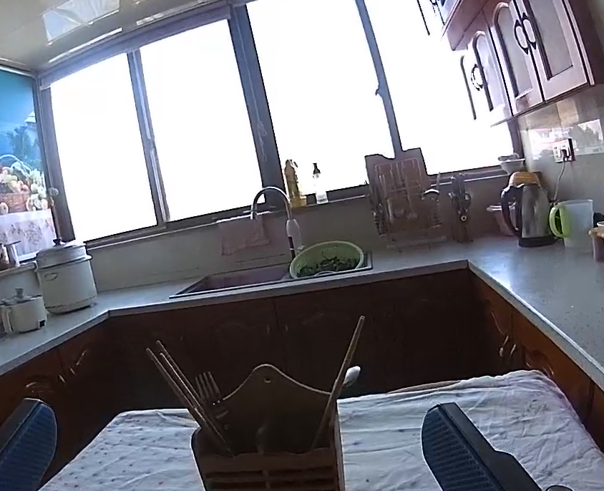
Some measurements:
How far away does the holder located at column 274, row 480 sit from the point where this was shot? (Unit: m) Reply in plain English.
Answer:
Somewhere near 0.40 m.
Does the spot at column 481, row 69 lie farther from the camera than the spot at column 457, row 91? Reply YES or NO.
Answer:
NO.
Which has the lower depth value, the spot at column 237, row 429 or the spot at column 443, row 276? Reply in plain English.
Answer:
The spot at column 237, row 429 is closest.
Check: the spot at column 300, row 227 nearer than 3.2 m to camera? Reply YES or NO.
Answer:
YES.
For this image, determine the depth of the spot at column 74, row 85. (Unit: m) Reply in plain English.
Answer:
It's 2.40 m away.
